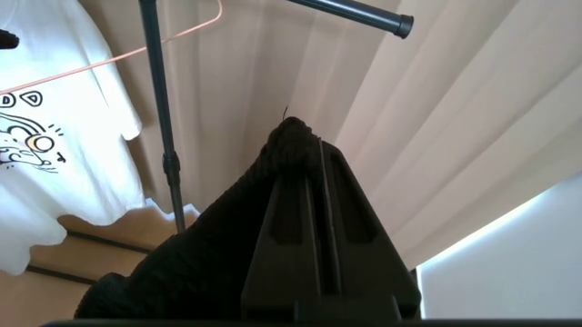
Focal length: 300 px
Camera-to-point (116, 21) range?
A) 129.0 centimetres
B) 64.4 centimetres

B

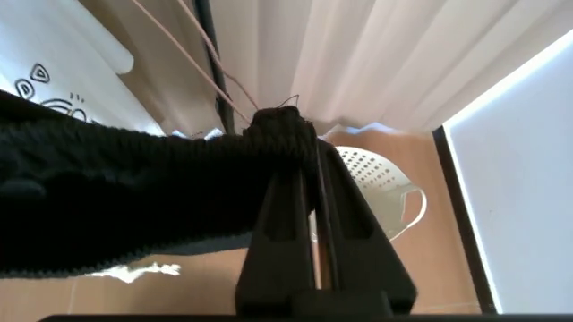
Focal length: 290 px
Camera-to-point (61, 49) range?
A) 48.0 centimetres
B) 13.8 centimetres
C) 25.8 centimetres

A

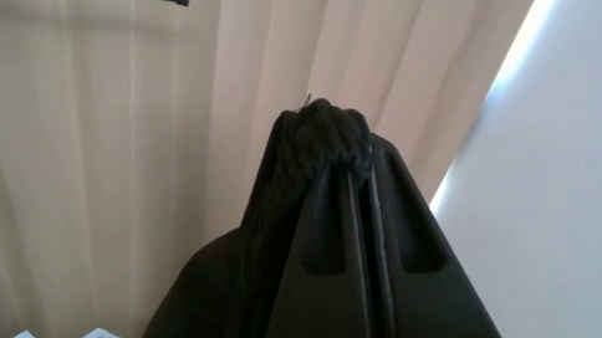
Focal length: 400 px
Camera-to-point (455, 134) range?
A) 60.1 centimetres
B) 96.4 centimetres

B

